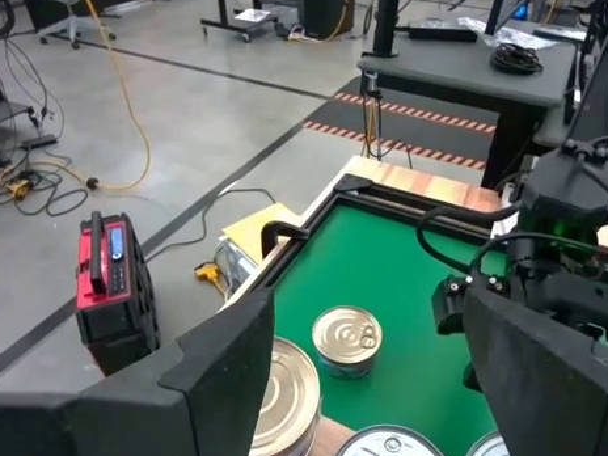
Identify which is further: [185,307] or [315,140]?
[315,140]

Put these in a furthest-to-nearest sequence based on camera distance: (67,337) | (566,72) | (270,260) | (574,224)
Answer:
(67,337), (566,72), (270,260), (574,224)

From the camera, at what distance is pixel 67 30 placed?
4.236 m

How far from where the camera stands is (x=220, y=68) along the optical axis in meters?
3.602

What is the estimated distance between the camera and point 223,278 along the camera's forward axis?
1806mm

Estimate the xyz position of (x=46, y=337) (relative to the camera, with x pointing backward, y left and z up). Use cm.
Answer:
(-163.3, 95.6, -40.9)

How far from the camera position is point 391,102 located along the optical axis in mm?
3048

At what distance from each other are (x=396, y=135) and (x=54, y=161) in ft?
6.793

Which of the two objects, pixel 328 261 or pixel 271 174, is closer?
pixel 328 261

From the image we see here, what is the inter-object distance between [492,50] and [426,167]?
139.9cm

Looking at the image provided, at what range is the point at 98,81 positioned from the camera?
11.318 ft

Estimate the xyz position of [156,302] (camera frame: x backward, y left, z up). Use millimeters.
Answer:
(-1749, 591, -299)

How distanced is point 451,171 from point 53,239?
81.84 inches

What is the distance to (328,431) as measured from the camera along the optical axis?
32.0 cm

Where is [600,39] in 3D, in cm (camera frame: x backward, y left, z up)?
(-40.7, -30.1, 19.1)

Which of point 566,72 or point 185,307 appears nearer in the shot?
point 566,72

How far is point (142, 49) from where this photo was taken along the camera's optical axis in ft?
13.150

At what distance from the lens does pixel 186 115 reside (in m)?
2.978

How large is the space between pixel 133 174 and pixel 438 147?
70.96 inches

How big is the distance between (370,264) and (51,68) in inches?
156.49

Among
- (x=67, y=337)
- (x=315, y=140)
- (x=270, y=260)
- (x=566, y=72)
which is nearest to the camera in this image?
(x=270, y=260)

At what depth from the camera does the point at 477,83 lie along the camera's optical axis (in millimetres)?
884

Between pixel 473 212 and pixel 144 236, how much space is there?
169.1cm
